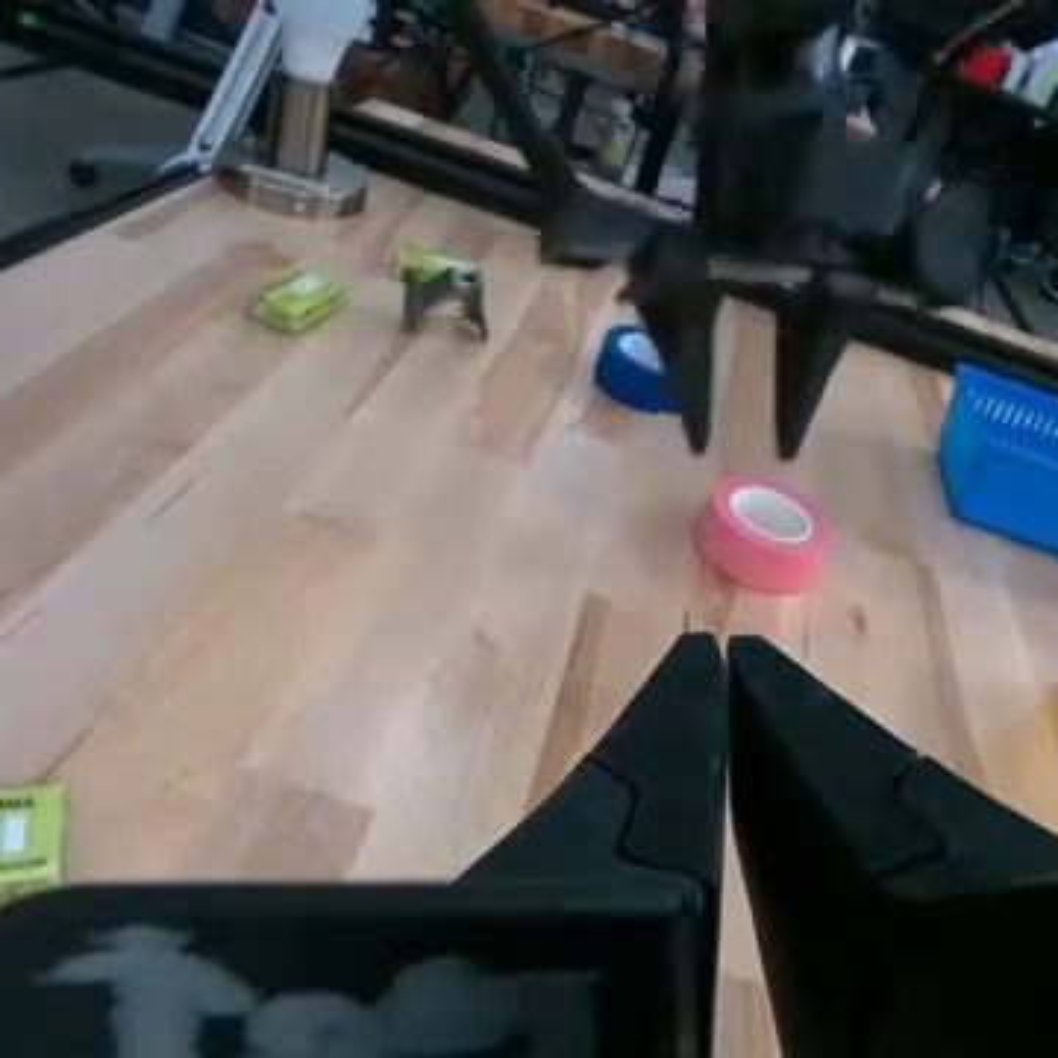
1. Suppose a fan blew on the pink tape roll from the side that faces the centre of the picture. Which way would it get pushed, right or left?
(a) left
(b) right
b
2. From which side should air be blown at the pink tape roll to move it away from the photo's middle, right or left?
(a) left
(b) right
a
